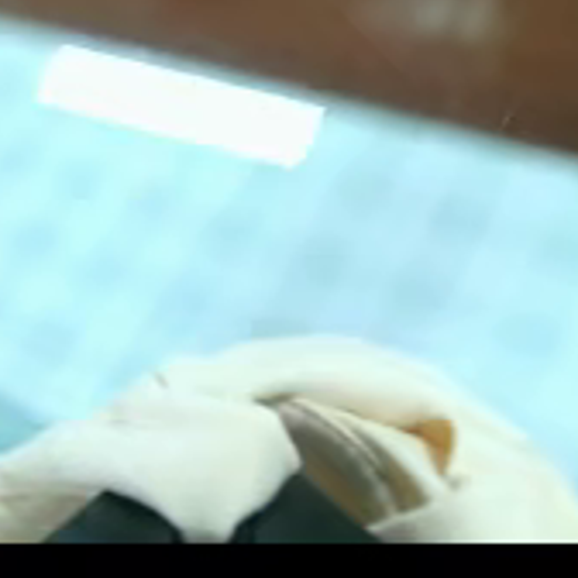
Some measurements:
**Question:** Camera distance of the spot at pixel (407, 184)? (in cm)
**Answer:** 62.2 cm, roughly.

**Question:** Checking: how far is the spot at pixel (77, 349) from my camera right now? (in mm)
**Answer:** Roughly 597 mm from the viewpoint.

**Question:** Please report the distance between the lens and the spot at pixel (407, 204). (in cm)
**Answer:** Roughly 61.4 cm.

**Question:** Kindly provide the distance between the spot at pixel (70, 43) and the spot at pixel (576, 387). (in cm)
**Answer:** 55.2 cm or so.

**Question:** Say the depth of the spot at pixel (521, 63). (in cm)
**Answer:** 65.7 cm or so.

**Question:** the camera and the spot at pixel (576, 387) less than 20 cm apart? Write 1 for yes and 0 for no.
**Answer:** 0

